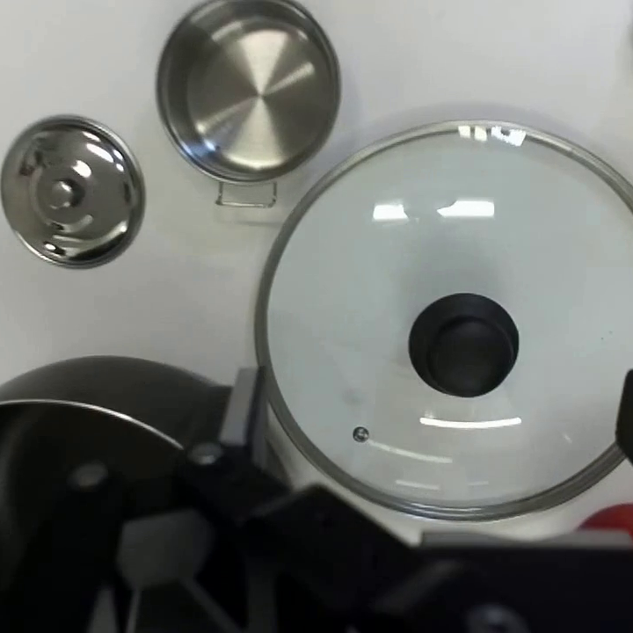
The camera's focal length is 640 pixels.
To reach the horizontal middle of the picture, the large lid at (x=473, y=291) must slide left.
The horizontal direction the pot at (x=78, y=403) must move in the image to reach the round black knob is right.
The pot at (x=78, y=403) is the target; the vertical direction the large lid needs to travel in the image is down.
